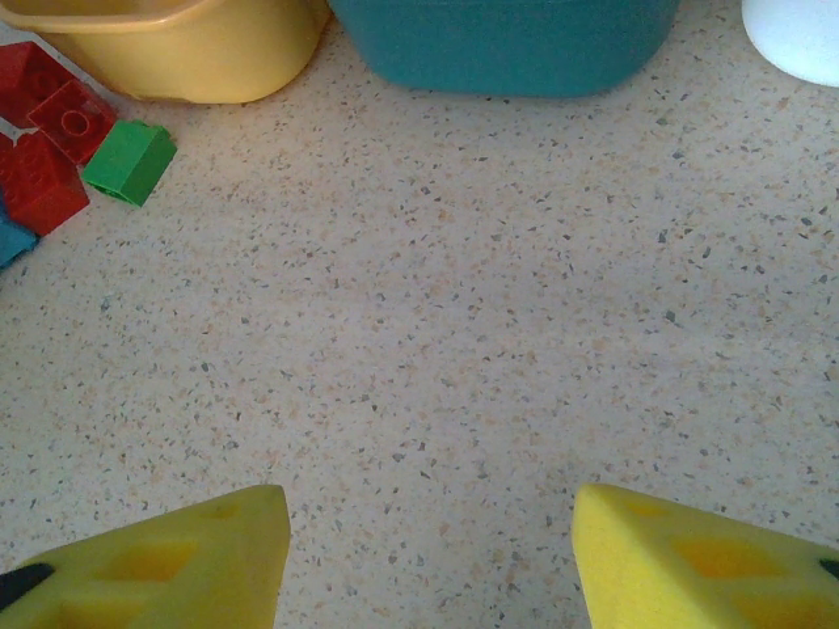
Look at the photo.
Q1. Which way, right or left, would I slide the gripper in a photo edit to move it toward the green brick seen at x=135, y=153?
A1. left

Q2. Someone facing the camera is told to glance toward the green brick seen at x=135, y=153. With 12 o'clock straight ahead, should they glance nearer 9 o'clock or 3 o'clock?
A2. 3 o'clock

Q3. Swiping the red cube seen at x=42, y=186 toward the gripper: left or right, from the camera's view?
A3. right

